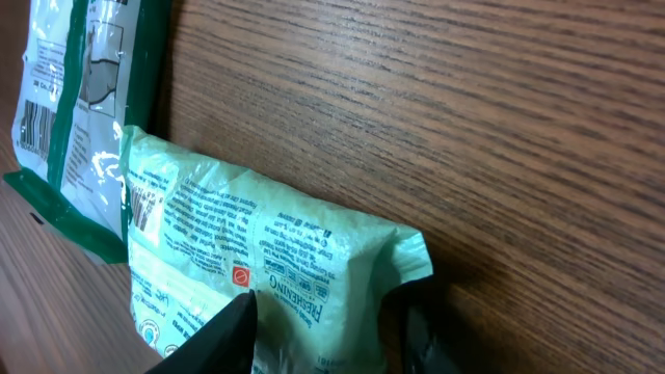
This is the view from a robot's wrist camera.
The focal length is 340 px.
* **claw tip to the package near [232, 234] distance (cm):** 3.5
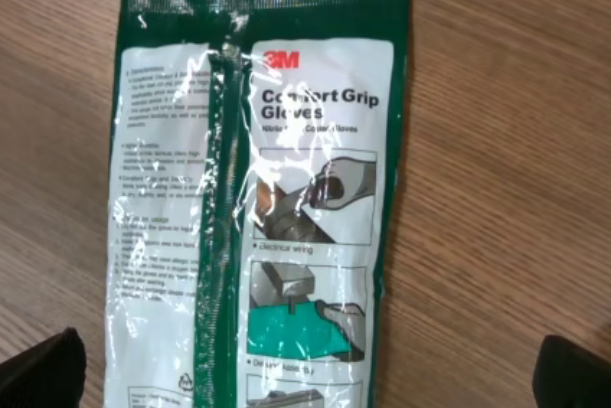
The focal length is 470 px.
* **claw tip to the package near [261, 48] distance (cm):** 14.5
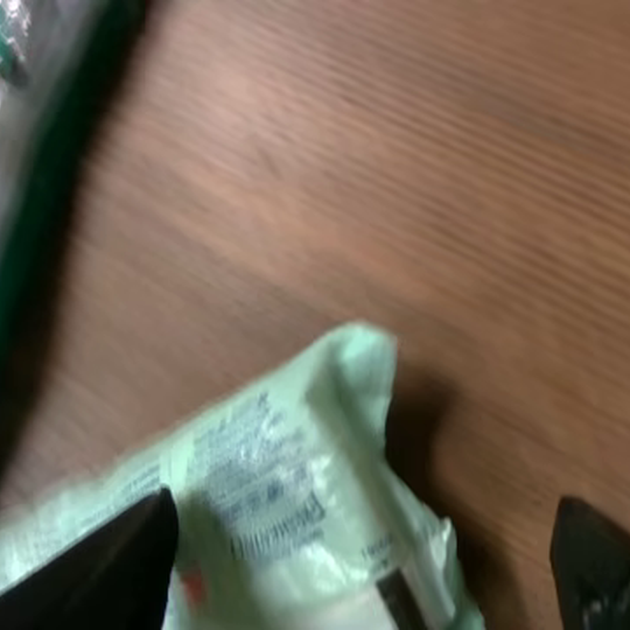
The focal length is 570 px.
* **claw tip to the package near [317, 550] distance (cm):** 0.9
